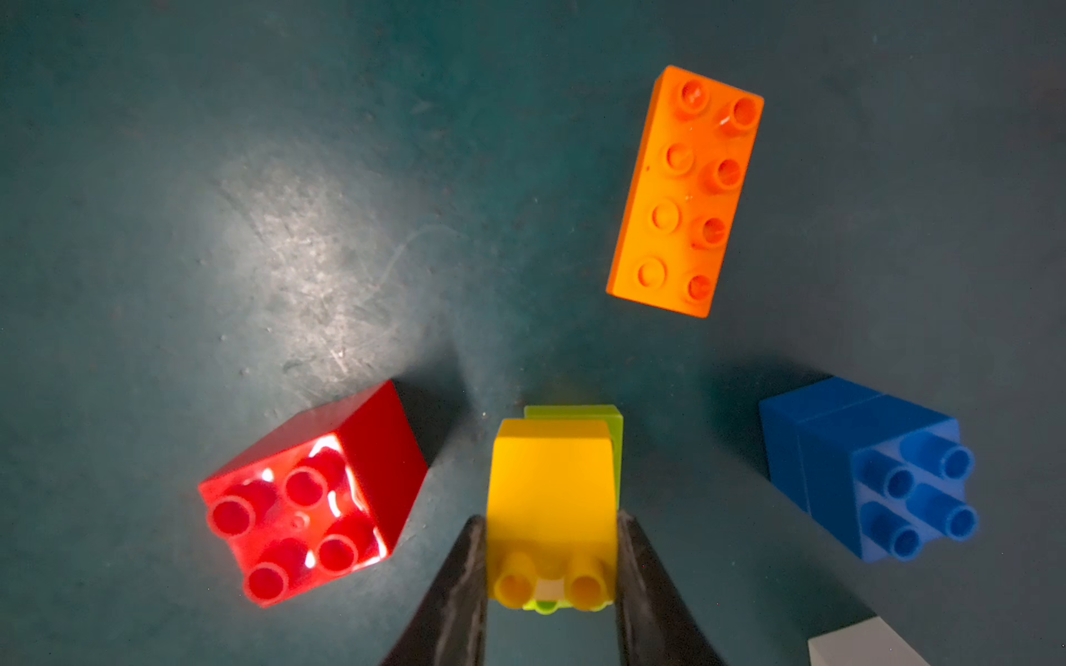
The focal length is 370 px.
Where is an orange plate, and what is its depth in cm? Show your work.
Pixel: (701, 123)
Edge pixels: (633, 178), (736, 205)
Size in the image = √((736 − 633)² + (205 − 178)²) = 106 px
True size ≈ 3.3 cm
Depth = focal length × true size ÷ size in the image = 370 × 3.3 ÷ 106 = 11.5 cm
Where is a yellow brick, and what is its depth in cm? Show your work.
Pixel: (553, 528)
Edge pixels: (486, 513), (615, 515)
Size in the image = √((615 − 486)² + (515 − 513)²) = 129 px
True size ≈ 3.2 cm
Depth = focal length × true size ÷ size in the image = 370 × 3.2 ÷ 129 = 9.2 cm
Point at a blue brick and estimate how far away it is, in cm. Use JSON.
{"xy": [871, 463], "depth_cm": 9.7}
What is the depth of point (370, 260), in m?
0.118
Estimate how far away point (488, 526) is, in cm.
9.1
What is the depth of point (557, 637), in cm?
14.1
